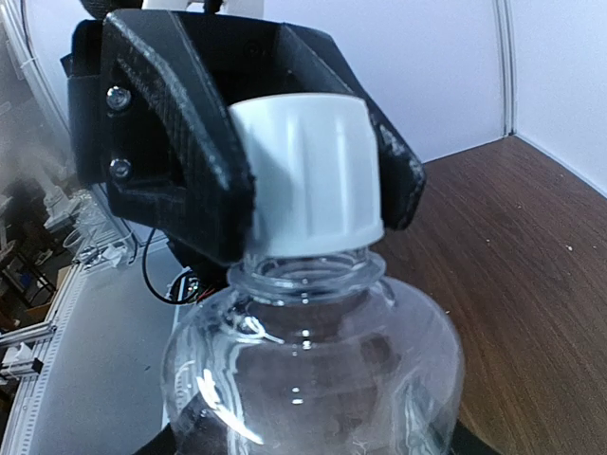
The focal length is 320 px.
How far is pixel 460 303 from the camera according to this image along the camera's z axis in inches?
15.36

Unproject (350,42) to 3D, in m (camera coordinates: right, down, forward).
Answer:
(0.083, -0.361, 0.559)

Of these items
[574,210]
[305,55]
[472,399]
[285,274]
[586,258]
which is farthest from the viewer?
[574,210]

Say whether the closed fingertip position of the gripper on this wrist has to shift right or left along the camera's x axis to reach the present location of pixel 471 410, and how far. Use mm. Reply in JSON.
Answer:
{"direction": "right", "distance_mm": 177}

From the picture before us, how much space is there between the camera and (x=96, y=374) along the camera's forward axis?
1.467 ft

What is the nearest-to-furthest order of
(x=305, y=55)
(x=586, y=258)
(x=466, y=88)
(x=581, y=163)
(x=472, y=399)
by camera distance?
(x=305, y=55) < (x=472, y=399) < (x=586, y=258) < (x=581, y=163) < (x=466, y=88)

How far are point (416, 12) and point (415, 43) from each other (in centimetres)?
6.8

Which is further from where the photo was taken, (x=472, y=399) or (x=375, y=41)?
(x=375, y=41)

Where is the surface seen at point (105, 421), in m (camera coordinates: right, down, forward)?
(-0.316, 0.306, 0.368)

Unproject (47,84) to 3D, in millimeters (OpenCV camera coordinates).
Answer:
(-544, -294, 473)

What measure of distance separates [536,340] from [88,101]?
1.502ft

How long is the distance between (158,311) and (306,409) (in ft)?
1.881

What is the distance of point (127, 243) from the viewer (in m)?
0.718

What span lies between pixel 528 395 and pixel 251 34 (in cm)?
40.4

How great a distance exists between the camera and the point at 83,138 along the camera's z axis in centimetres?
9.4

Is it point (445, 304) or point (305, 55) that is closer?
point (305, 55)

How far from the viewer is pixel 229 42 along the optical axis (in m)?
0.095

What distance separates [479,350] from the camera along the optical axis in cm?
33.1

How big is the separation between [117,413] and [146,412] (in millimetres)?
62

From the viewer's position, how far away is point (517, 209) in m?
0.485

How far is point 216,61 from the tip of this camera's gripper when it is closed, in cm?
11.5

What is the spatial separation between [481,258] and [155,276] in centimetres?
61.8

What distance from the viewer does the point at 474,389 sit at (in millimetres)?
297

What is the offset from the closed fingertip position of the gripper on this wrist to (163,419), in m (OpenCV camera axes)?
(-0.204, 0.217, 0.271)

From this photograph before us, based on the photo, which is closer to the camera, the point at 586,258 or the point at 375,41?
the point at 586,258

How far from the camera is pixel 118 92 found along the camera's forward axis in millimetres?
73

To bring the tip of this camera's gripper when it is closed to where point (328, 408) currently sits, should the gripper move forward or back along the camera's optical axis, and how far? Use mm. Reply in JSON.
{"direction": "back", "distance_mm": 41}
